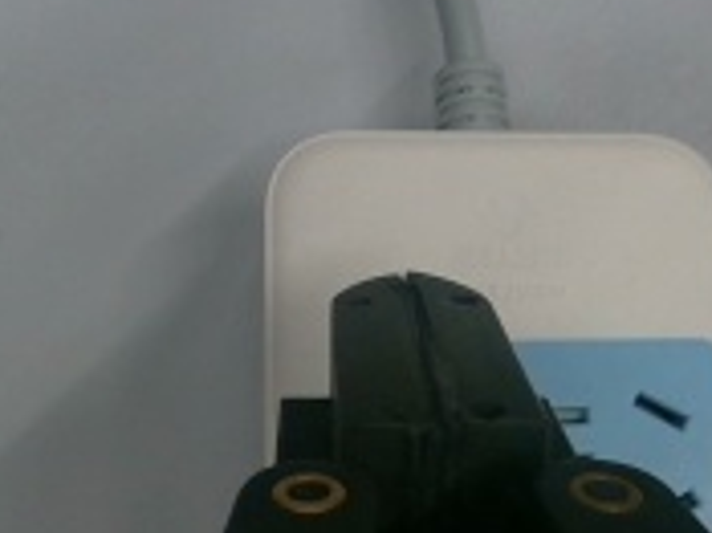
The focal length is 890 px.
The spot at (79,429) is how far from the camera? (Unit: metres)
0.144
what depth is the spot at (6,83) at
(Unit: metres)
0.163
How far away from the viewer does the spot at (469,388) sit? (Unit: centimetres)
8.2
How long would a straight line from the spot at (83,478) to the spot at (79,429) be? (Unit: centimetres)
0.8
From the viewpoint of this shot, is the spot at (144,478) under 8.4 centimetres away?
No.
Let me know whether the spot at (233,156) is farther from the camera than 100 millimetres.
Yes.
